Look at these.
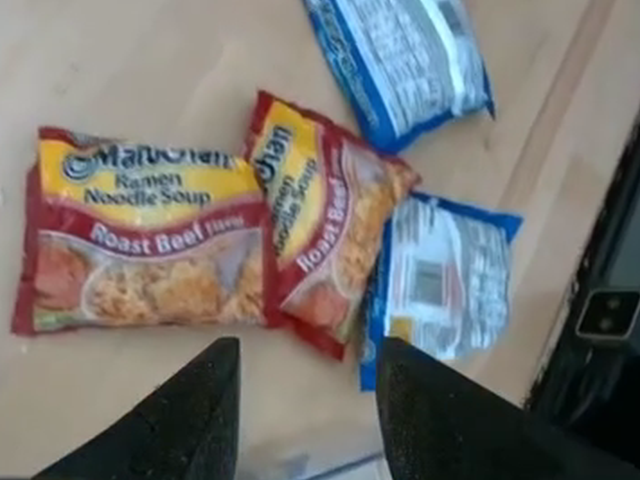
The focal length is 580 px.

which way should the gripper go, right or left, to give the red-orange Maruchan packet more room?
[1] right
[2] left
1
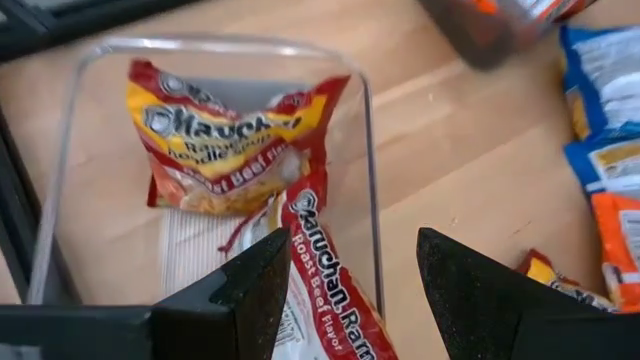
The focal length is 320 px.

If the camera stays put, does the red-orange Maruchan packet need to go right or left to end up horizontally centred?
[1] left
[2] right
1
